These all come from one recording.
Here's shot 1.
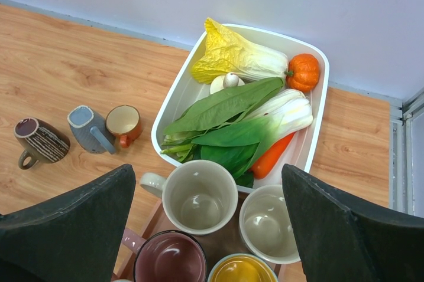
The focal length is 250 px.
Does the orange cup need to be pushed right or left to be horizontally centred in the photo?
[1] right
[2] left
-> 1
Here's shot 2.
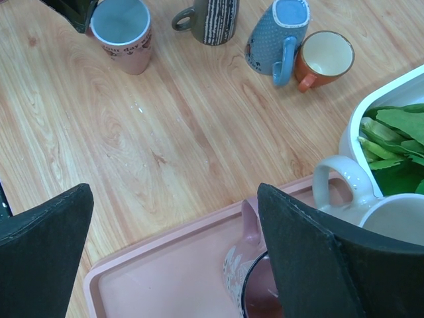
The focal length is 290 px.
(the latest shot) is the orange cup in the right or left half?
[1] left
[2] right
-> 2
